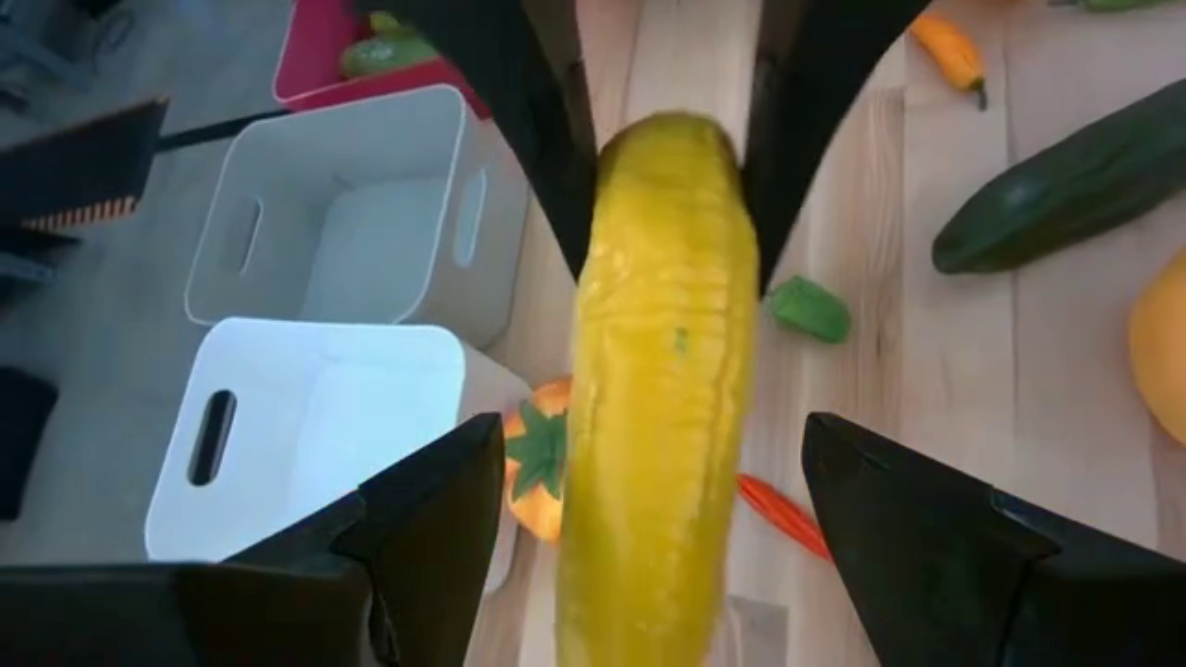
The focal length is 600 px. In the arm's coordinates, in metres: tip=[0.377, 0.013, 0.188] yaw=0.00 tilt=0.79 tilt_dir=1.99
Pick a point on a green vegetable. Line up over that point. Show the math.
Green vegetable: at (1109, 173)
Spot straight below the gripper: (654, 444)
Gap right in the picture ≈ 0.143 m
Gap up in the picture ≈ 0.123 m
Picture right, in the arm's axes = (cos(yaw), sin(yaw)) = (cos(0.00), sin(0.00)) = (1.000, 0.000)
Picture up, in the arm's axes = (-sin(yaw), cos(yaw)) = (0.000, 1.000)
Move = gap right · picture right + gap up · picture up = 0.143 · (1.000, 0.000) + 0.123 · (0.000, 1.000) = (0.143, 0.123) m
New position = tip + move = (0.377, 0.013) + (0.143, 0.123) = (0.520, 0.136) m
Length of the move = √(0.143² + 0.123²) = 0.189 m
Lined up before the move (within 0.02 m)? 0.189 ≥ 0.02, so no
